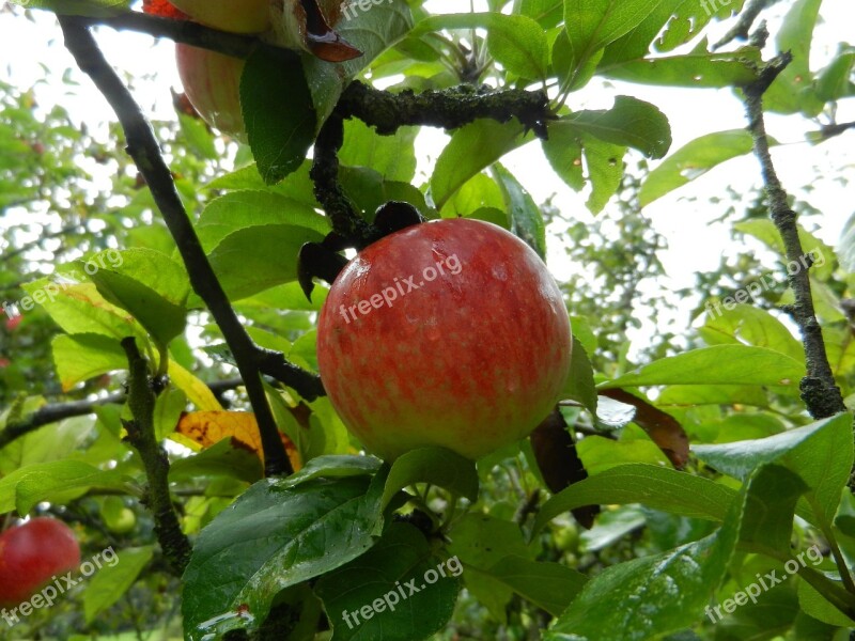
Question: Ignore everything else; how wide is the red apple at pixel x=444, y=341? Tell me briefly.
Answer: Around 73 mm across.

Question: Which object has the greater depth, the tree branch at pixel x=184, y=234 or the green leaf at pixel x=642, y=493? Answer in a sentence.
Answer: The tree branch is farther.

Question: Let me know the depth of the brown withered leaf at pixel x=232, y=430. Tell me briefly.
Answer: 394 mm.

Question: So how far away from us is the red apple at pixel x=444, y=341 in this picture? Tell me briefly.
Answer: Roughly 298 mm.

